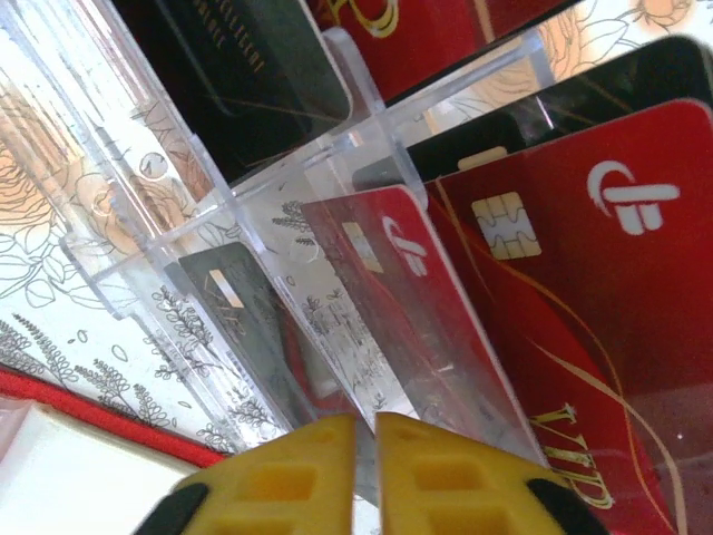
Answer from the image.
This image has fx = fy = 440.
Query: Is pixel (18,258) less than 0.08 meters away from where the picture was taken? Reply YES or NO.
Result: NO
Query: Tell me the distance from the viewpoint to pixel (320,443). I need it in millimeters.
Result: 76 millimeters
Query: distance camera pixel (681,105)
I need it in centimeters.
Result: 5.1 centimeters
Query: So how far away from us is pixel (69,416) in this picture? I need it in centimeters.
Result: 14.9 centimeters
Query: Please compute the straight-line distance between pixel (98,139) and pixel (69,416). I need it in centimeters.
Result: 9.4 centimeters
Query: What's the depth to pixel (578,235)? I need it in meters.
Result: 0.065 meters
